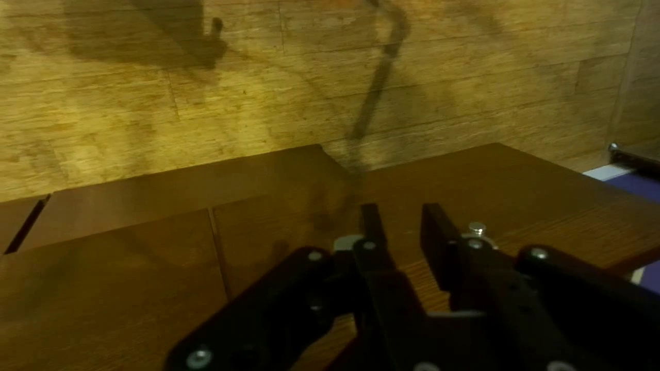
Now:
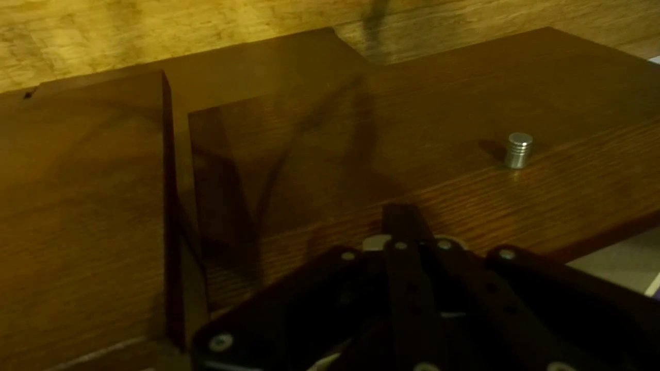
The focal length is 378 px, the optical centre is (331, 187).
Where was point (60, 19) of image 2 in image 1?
[82, 137]
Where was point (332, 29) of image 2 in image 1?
[320, 145]
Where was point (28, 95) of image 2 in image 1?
[40, 203]
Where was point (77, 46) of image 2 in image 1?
[93, 159]
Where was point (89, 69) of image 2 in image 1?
[100, 179]
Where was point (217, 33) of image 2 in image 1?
[220, 148]
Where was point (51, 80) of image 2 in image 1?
[64, 188]
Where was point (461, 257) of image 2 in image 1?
on the gripper
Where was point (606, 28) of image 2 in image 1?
[553, 144]
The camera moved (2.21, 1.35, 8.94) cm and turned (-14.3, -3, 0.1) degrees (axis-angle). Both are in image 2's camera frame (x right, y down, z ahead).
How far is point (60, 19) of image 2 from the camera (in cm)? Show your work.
In image 1: (82, 137)
Lens distortion: small
With the camera's turn undone = (82, 137) rotated by (14.3, 3, -0.1) degrees = (94, 39)
Disparity in x = 94 - 60 = 34 px
Pixels from centre = 94 - 331 = -237 px
Depth = (focal length · move right - pixels from centre · move ahead) / disparity = (378 · 2.21 - (-237) · 8.94) / 34 = (835.38 - (-2118.78)) / 34 = 2954.16 / 34 = 86.9 cm
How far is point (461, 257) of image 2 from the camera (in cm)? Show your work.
In image 1: it moves with the camera, so can't triangulate
Depth by eye ≈ 12.0 cm
